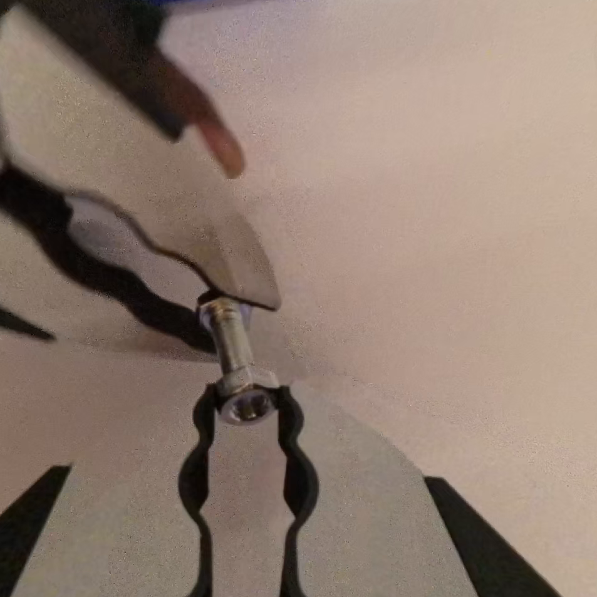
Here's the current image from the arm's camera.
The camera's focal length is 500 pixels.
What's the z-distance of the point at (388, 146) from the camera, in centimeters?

28.7 cm

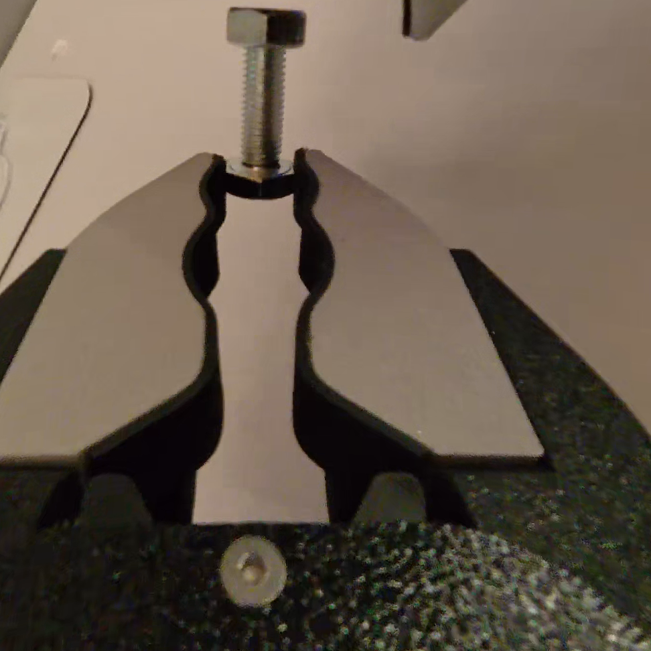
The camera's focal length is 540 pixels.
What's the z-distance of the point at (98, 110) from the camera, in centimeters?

32.2 cm

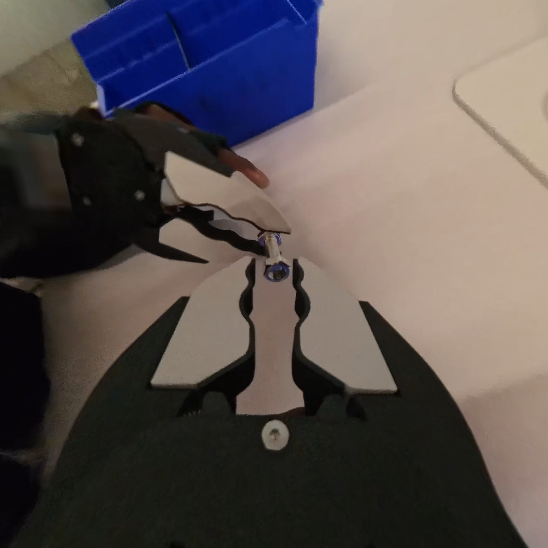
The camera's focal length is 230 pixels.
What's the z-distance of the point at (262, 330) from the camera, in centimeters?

22.6 cm

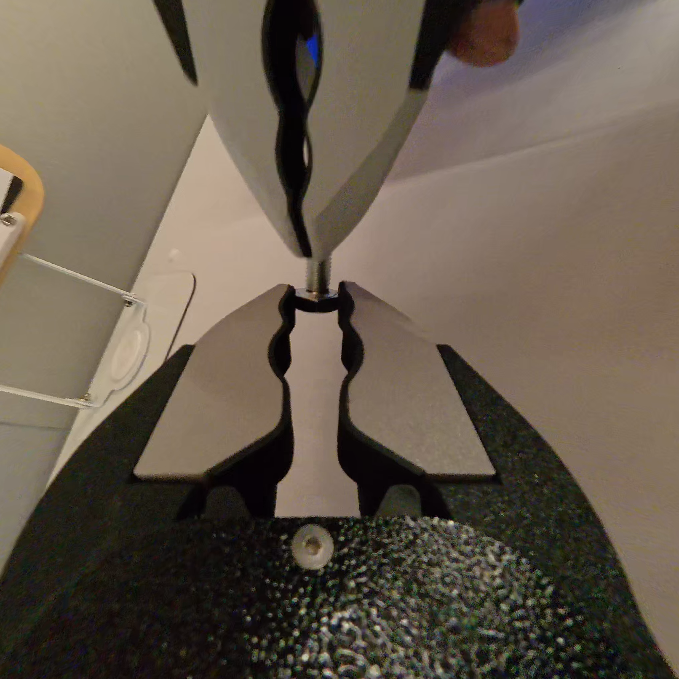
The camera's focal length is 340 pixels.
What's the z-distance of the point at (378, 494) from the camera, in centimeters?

7.6 cm

